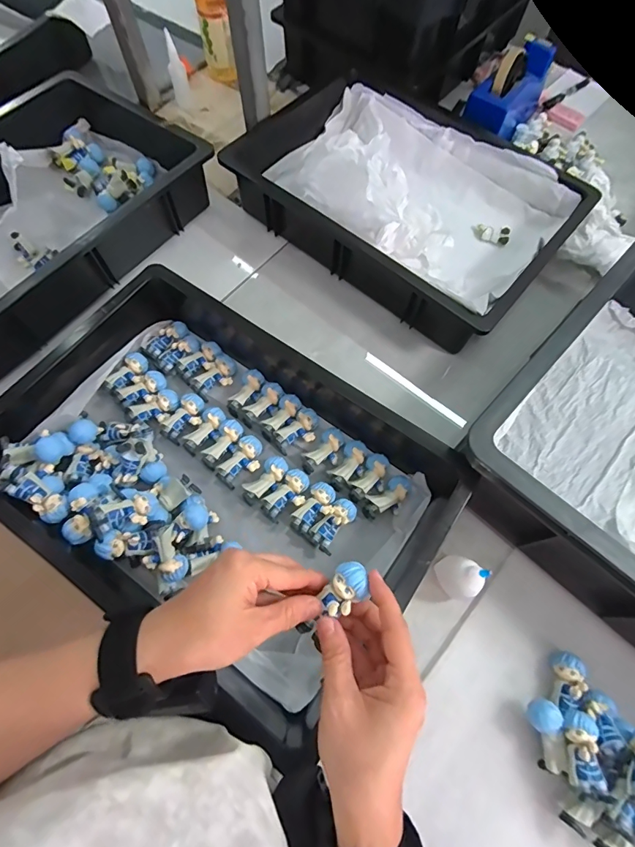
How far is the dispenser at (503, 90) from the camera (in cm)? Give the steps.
Edge pixels: (553, 45), (480, 128)
Actual span ~ 18.2 cm
Apparent span = sqrt((553 - 480)**2 + (128 - 45)**2) = 111 px
Focal length ~ 410 px
Depth = focal length * actual span / apparent span = 410 * 18.2 / 111 = 67.2 cm
